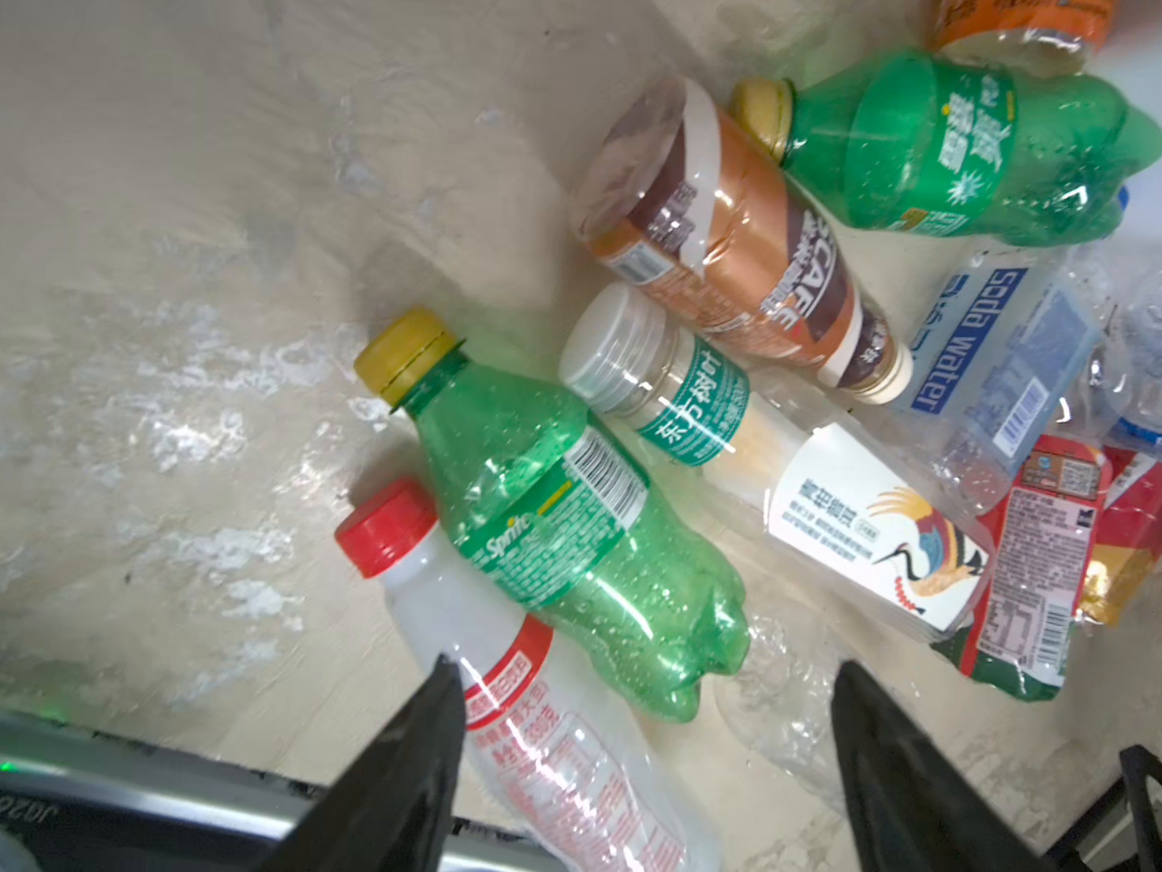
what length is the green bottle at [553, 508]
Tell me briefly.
Somewhere around 14.6 cm.
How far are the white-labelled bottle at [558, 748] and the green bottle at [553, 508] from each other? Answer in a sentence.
They're about 8.4 cm apart.
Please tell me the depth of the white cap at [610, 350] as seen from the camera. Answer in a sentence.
I'd estimate 16.8 cm.
